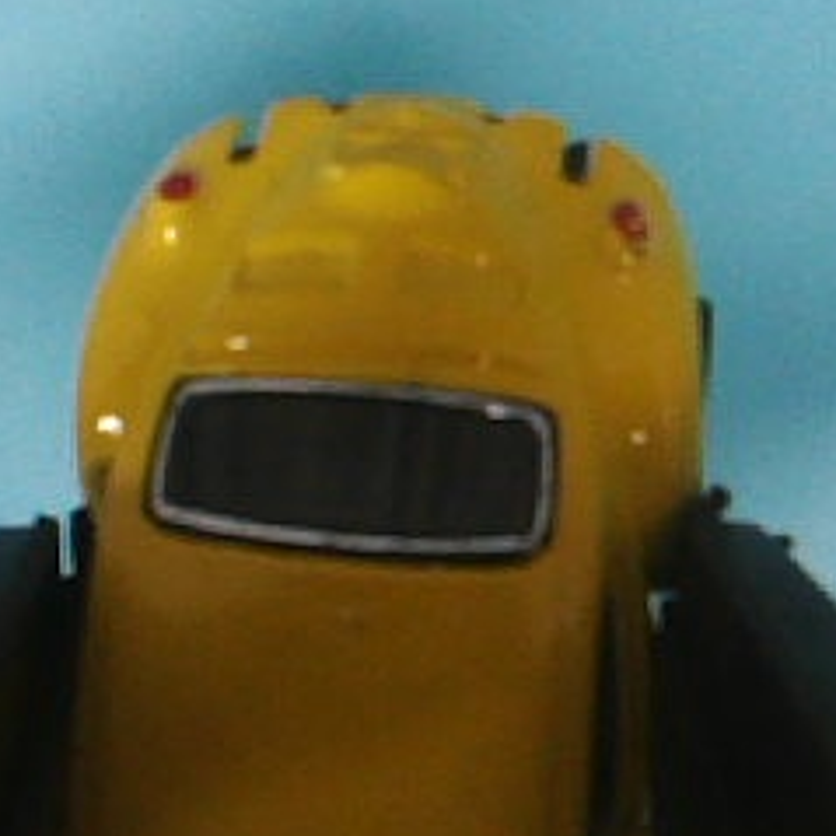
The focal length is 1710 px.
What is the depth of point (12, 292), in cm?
25.3
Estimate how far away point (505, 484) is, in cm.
10.8
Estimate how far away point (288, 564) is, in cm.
10.7
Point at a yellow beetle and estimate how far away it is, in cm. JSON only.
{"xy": [390, 393], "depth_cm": 11.0}
